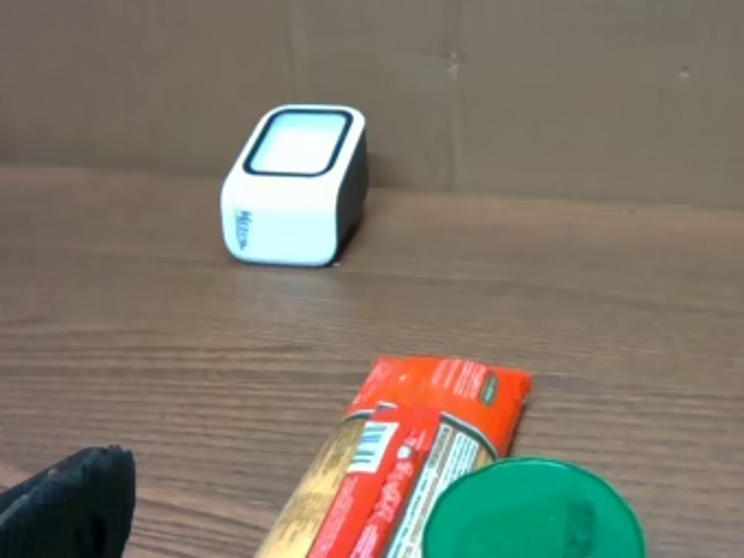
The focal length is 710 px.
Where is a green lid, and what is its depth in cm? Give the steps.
Position in the image: (531, 543)
Opposite edges: (424, 540), (642, 540)
Span in pixels = 642 - 424 = 218 px
Actual span ≈ 6.2 cm
Distance from the camera = focal length · actual span / span in pixels = 710 · 6.2 / 218 = 20.2 cm
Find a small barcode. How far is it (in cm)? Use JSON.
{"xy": [372, 450], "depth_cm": 29.2}
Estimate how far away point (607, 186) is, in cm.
61.6
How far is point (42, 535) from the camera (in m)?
0.077
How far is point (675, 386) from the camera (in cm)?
39.1
